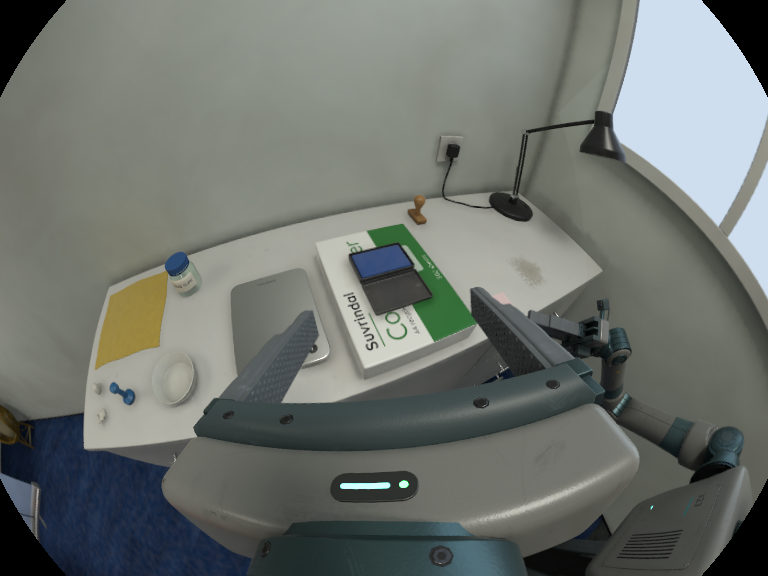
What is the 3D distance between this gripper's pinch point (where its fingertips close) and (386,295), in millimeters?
241

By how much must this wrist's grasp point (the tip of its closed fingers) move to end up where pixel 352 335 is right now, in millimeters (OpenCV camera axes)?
(-56, 54, 189)

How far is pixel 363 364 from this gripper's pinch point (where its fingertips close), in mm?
187

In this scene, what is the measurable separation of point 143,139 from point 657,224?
1.370 metres

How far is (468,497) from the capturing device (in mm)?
37

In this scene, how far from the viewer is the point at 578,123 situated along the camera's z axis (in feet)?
1.466

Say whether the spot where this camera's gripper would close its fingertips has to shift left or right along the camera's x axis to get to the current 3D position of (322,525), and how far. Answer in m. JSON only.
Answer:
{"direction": "left", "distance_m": 0.018}

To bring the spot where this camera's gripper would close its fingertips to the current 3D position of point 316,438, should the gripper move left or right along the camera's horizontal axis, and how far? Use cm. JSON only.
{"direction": "left", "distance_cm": 2.5}

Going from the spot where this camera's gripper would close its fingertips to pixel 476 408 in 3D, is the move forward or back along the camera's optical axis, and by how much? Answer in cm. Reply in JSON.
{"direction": "back", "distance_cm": 14.4}

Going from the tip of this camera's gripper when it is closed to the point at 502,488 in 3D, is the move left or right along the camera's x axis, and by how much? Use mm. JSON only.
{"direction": "right", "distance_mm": 17}

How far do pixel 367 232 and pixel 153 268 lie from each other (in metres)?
0.615

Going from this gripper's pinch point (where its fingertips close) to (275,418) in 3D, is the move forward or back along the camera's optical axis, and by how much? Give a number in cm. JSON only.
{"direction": "back", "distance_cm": 13.8}

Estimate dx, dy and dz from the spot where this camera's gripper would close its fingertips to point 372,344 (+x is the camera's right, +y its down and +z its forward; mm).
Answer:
(-24, 66, 181)

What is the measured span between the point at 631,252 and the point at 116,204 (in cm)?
149.3

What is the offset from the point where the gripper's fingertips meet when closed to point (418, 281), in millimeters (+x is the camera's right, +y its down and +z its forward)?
(57, -32, 267)

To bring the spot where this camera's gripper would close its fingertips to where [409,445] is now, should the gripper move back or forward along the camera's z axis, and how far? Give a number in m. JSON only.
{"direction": "back", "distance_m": 0.151}

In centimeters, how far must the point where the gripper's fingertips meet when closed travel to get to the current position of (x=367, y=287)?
25.3

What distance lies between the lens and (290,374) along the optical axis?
14.8cm

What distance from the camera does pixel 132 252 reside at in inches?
18.20

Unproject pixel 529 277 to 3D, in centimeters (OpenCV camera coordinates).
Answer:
(37.0, -2.7, 58.5)
